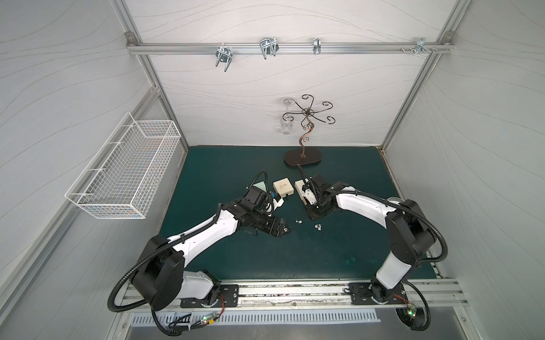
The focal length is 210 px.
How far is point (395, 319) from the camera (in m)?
0.71
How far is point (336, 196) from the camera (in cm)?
64.9
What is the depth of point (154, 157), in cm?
65.5
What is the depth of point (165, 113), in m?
1.04
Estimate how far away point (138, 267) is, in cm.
37.9
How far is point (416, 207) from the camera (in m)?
0.50
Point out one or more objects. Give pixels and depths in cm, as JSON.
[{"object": "bronze swirl jewelry stand", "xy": [308, 120], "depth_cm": 98.8}, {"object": "white wire basket", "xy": [149, 148], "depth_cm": 79.0}, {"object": "white slotted cable duct", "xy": [363, 316], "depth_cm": 71.7}]
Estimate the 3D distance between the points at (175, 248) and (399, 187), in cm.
111.2
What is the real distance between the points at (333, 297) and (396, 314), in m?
0.21
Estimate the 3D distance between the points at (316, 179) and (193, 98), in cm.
73.0
